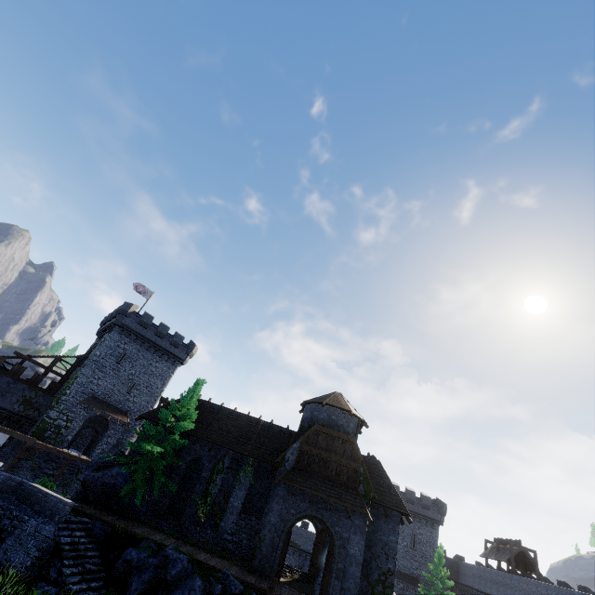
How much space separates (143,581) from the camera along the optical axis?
45.5 ft

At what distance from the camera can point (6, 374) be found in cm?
3212

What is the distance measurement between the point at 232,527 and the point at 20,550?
1210cm

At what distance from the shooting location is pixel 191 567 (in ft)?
48.2

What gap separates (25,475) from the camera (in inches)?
1144

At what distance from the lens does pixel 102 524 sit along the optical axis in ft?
53.2

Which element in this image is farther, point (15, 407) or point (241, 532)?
point (15, 407)

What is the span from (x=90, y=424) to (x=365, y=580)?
32.6 m

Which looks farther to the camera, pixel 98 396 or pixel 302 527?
pixel 302 527

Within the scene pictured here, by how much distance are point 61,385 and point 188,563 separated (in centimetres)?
3149

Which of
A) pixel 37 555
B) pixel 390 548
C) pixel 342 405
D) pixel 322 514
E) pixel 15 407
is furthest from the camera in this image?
pixel 15 407

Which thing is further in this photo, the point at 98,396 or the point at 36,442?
the point at 98,396

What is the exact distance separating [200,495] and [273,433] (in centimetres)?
689

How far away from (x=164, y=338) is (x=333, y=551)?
32825 mm

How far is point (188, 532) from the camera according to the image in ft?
66.8

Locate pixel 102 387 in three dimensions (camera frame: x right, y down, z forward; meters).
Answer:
(-23.36, 10.76, 35.69)

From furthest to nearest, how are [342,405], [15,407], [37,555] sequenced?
[15,407]
[342,405]
[37,555]

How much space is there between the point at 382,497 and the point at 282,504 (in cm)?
787

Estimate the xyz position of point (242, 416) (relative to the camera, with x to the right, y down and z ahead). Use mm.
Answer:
(-4942, 10590, 26578)

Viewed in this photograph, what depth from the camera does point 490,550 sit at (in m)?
41.1

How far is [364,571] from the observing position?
19656 millimetres

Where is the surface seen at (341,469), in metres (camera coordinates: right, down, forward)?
(3.05, 11.89, 20.52)

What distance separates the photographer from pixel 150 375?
39.6 m
